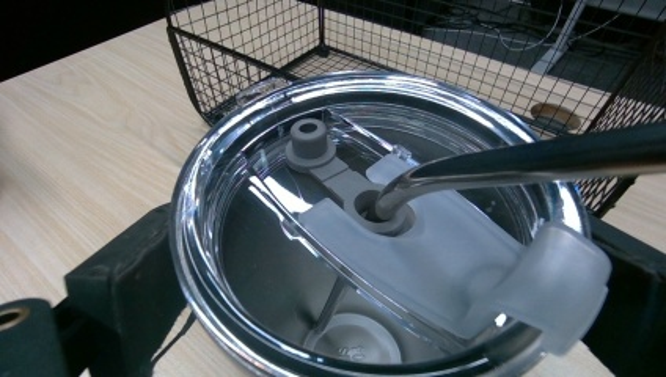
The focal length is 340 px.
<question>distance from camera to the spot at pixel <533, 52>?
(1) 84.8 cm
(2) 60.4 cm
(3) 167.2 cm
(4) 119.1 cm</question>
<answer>3</answer>
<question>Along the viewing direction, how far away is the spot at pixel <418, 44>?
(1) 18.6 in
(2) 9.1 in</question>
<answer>1</answer>
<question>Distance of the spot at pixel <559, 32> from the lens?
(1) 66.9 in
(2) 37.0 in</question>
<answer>1</answer>
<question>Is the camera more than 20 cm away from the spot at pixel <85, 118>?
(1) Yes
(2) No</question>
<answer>1</answer>
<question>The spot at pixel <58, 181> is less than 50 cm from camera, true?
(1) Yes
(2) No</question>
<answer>1</answer>
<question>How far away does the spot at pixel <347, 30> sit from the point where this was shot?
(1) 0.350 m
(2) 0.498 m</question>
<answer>2</answer>
